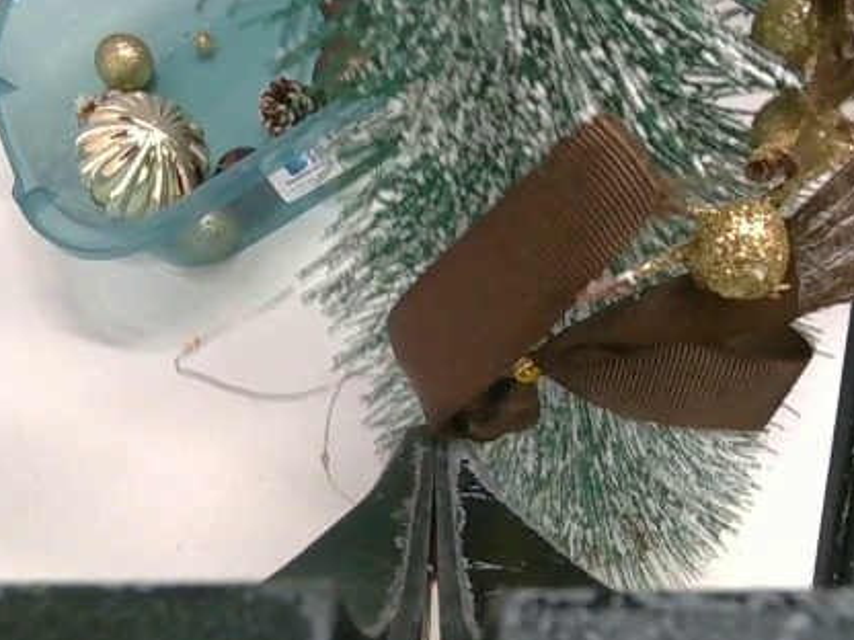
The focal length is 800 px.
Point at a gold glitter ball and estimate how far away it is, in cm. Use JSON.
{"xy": [738, 259], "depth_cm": 12.3}
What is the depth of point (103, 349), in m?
0.492
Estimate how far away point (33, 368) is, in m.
0.501
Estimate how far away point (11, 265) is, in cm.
53.9
